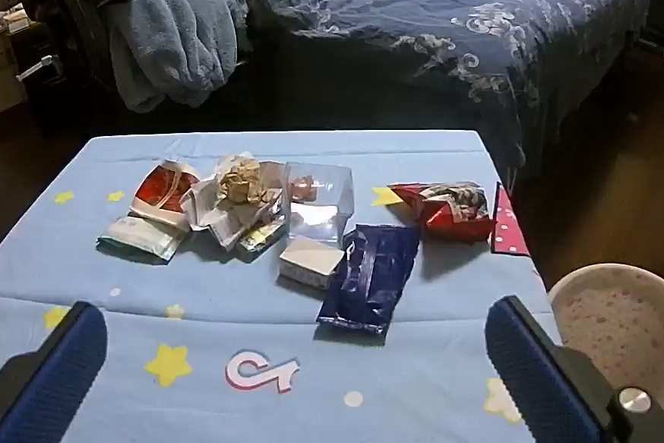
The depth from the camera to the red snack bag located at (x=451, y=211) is 41 centimeters.
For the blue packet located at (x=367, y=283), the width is 6 centimeters.
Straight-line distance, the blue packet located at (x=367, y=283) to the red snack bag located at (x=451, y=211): 11 centimeters.
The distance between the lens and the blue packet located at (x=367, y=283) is 37 centimeters.
